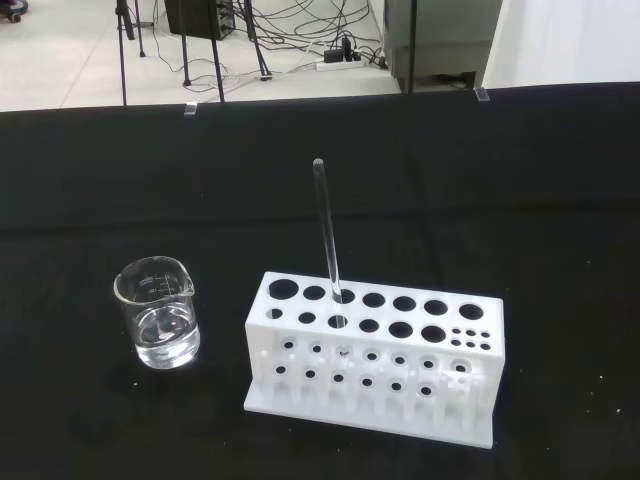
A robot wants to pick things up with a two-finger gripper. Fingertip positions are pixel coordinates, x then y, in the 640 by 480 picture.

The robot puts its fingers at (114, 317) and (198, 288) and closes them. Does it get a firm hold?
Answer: Yes

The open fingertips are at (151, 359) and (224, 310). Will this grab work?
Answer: No

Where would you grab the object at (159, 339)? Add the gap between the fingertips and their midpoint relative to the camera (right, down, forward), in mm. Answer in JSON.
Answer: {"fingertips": [[109, 313], [201, 285]], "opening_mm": 90, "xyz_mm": [-163, 57, 601]}

